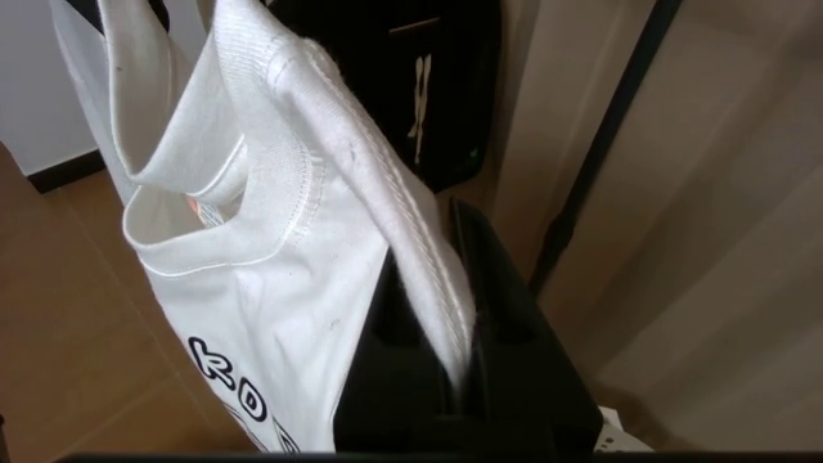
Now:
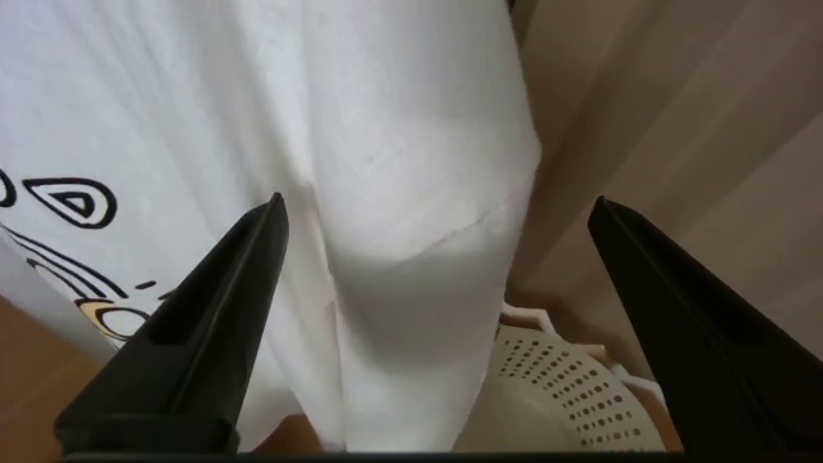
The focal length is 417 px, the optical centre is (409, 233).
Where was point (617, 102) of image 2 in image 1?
[708, 208]
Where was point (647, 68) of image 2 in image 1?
[740, 181]
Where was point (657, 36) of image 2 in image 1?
[751, 153]
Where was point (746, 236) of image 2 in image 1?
out of view
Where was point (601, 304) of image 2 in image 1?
[683, 409]
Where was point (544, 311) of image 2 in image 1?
[615, 412]
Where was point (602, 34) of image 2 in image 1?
[694, 146]
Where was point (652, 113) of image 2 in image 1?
[745, 222]
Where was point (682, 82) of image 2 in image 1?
[778, 197]
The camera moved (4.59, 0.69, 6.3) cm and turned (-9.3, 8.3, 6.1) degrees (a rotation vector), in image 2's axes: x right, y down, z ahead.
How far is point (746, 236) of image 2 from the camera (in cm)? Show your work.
Match in image 1: out of view, so can't triangulate
Depth ≈ 65.4 cm
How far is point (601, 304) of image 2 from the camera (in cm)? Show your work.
Match in image 1: (683, 409)
Lens distortion: small
Corrected for the turn = (683, 409) rotated by (9.3, -8.3, -6.1) degrees = (605, 301)
Shift in x = 605 - 601 = 4 px, too small to triangulate
Depth ≈ 99.8 cm
